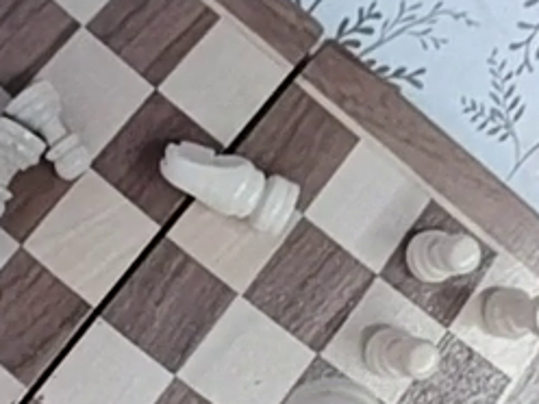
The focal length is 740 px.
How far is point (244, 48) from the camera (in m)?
0.227
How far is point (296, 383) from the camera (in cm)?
20.7
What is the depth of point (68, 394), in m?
0.188
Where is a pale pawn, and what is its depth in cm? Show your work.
Location: (35, 107)
Opposite edges: (24, 92), (86, 168)
Apparent size = √((86 - 24)² + (168 - 92)²) = 98 px
Actual size ≈ 2.7 cm
Depth = focal length · actual size / apparent size = 740 · 2.7 / 98 = 20.4 cm
